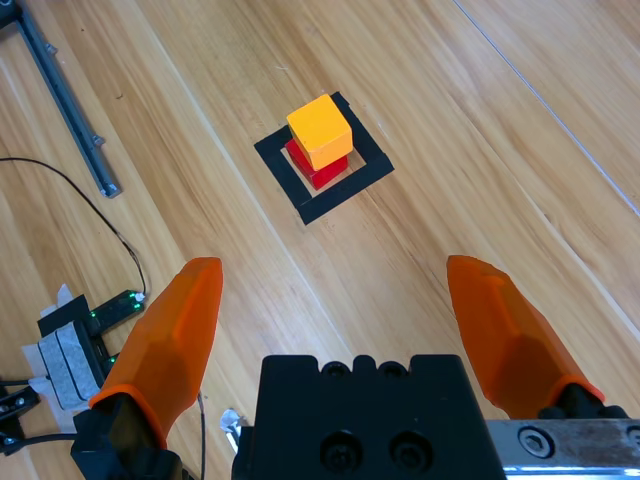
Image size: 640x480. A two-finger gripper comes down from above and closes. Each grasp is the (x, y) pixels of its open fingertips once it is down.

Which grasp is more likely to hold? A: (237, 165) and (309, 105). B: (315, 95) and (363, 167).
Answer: B

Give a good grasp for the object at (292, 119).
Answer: [[291, 159], [353, 122]]

